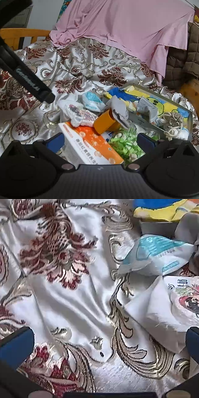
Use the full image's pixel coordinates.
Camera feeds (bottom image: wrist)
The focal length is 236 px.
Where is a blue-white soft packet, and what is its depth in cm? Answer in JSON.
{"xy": [157, 254], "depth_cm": 28.0}
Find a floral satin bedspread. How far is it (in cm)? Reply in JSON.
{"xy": [6, 231], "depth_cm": 39.7}
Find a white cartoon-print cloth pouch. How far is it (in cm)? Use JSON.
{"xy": [198, 303], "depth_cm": 20.4}
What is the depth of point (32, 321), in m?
0.236
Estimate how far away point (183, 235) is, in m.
0.298
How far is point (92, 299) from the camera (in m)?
0.275
